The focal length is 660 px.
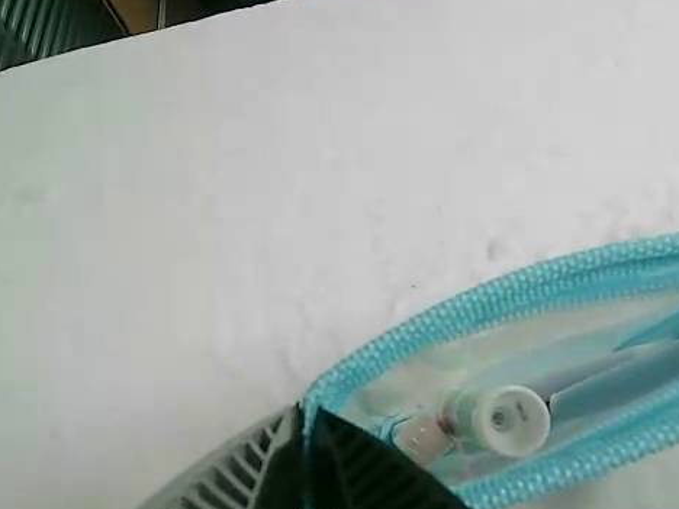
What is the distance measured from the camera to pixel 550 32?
0.344 m

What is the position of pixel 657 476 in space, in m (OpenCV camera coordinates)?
(0.128, 0.089, 0.267)

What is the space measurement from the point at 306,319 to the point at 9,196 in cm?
18.4

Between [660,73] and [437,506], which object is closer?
[437,506]

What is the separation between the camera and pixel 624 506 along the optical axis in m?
0.265

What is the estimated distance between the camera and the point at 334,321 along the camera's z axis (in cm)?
30.9

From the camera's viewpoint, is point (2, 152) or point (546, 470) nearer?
point (546, 470)

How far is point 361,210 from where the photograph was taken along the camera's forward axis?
0.327m

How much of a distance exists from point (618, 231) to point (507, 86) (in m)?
0.092

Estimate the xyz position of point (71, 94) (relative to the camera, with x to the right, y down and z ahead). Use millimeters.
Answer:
(-153, -91, 378)

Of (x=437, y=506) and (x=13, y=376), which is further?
(x=13, y=376)

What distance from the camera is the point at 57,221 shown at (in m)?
0.352

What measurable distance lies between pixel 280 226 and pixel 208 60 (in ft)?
0.368

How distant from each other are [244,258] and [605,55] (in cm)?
20.6

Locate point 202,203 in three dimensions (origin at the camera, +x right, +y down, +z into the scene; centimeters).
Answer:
(-7.1, -2.6, 34.2)

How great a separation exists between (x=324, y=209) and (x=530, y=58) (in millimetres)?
129

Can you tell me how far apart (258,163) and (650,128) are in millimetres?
191

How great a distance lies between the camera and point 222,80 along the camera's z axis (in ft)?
1.201

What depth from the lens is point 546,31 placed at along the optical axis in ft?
1.132

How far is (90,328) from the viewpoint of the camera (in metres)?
0.327

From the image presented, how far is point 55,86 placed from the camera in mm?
382
